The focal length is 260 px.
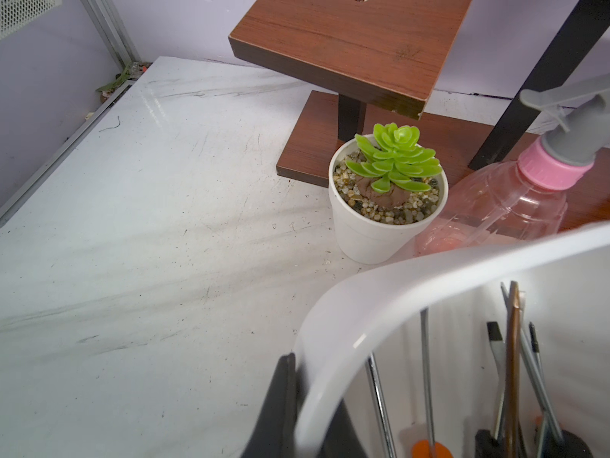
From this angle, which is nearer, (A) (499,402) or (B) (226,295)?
(A) (499,402)

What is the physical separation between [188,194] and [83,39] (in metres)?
0.357

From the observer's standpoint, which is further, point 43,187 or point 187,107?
point 187,107

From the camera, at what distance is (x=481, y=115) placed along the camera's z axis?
0.368m

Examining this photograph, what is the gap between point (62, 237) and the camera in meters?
0.285

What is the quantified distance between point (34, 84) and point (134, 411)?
1.452 ft

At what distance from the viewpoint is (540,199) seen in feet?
0.523

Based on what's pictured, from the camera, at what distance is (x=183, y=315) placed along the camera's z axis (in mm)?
241

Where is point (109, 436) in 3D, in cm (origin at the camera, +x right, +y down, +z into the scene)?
(-14.8, 14.7, 19.8)

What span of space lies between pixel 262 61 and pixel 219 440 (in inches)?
10.67

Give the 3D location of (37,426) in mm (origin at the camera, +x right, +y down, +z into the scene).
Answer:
(-206, 142, 202)

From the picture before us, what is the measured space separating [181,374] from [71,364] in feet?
0.317

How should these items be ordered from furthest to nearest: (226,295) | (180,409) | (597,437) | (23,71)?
(23,71) > (226,295) > (180,409) > (597,437)

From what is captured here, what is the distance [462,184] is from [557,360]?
12.2 centimetres

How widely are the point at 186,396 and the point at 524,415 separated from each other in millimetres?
239

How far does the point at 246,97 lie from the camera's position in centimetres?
40.3

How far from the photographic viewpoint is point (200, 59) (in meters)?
0.465

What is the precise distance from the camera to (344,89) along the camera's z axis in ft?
0.586

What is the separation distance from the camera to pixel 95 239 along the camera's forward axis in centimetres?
28.4

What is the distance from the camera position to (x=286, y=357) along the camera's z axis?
0.091 m

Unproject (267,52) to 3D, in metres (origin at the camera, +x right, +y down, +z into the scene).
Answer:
(-0.028, -0.121, 0.187)

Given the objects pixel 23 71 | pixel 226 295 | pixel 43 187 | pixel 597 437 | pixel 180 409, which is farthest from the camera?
pixel 23 71

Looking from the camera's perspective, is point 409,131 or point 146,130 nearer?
point 409,131
